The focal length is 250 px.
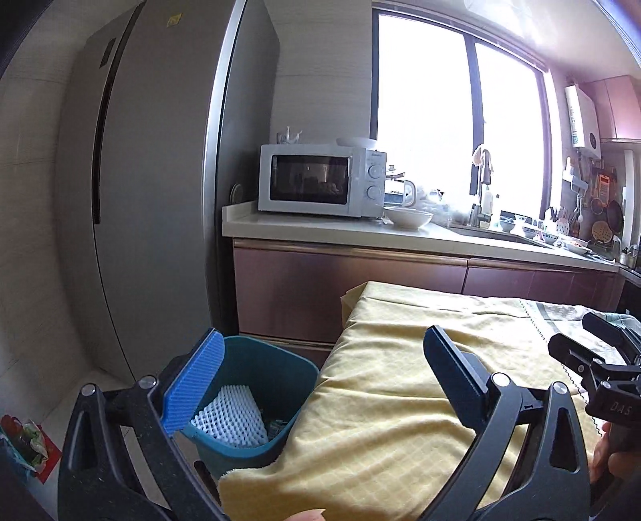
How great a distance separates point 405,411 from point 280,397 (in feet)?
0.782

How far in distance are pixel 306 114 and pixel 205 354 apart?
1.238m

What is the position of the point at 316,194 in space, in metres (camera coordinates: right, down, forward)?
(-0.023, -0.226, 0.833)

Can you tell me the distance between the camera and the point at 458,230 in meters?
1.052

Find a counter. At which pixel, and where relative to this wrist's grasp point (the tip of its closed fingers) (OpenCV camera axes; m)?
[401, 237], offset (0.217, -0.097, 0.529)

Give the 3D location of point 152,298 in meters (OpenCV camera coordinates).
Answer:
(-0.540, 0.123, 0.643)

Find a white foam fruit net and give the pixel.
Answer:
[228, 417]

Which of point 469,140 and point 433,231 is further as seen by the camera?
point 469,140

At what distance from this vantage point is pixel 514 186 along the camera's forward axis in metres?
1.245

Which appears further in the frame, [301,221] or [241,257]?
[301,221]

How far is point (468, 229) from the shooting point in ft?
3.584

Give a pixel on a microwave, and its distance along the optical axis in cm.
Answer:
(321,180), 81.8 cm

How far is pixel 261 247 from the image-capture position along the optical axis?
26.80 inches

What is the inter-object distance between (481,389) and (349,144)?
3.065 feet

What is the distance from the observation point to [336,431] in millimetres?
176

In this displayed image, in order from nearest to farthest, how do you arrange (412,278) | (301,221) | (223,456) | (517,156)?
(223,456) < (412,278) < (301,221) < (517,156)

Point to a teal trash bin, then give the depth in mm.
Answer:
(277, 373), 360 mm

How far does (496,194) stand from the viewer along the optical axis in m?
1.126

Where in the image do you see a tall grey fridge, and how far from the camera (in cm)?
(152, 200), 56.0 cm

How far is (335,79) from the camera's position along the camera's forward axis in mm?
1010

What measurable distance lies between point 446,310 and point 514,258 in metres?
0.503

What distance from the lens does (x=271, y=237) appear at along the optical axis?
670 mm
